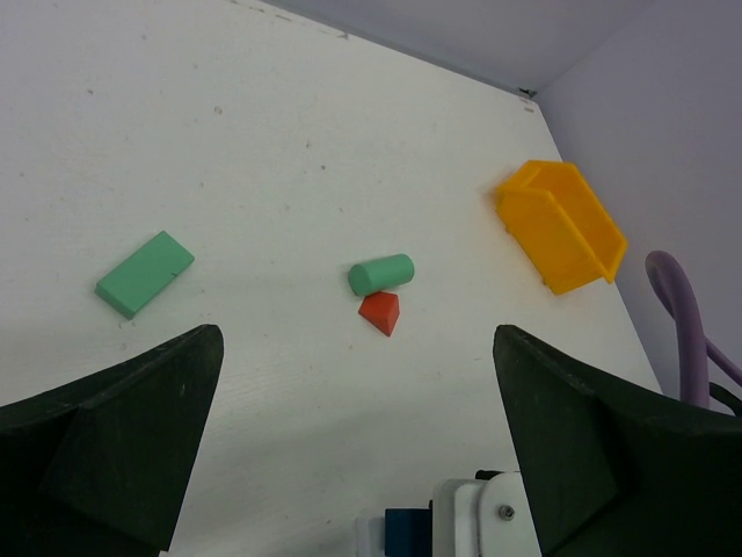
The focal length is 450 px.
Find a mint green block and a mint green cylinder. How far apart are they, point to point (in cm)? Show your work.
Mint green block: at (160, 260), depth ~ 30.7 cm
Mint green cylinder: at (369, 277), depth ~ 39.8 cm
Difference in the image plane ~ 14.1 cm
Depth difference = 39.8 - 30.7 = 9.1 cm
Distance = sqrt(difference in the image plane**2 + depth difference**2) = sqrt(14.1**2 + 9.1**2) = 16.8 cm
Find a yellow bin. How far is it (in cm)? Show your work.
Pixel: (547, 205)
Edges: (520, 167), (596, 277)
Size in pixels = sqrt((596 - 520)**2 + (277 - 167)**2) = 134 px
Real size ~ 18.6 cm
Depth = focal length * real size / size in pixels = 450 * 18.6 / 134 = 62.5 cm
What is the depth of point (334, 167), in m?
0.466
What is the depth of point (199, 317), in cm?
32.4
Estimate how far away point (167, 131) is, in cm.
36.5
